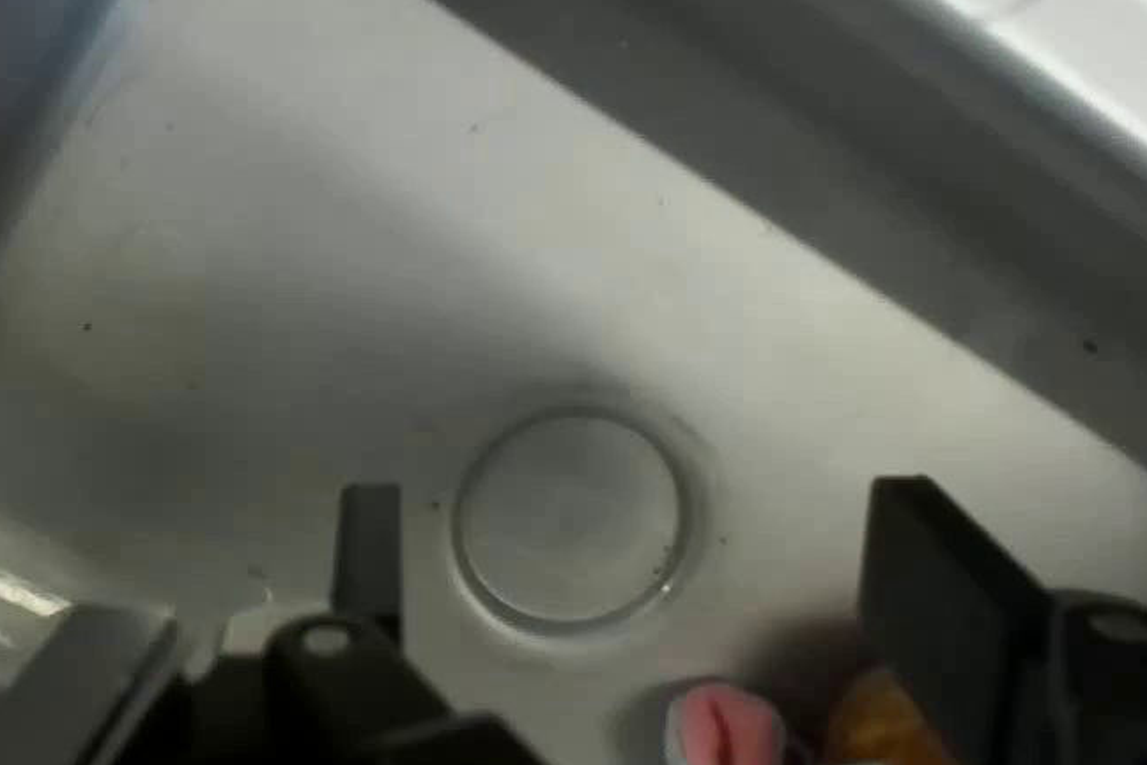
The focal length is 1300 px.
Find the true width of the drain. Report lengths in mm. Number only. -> 39
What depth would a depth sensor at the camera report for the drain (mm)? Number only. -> 219
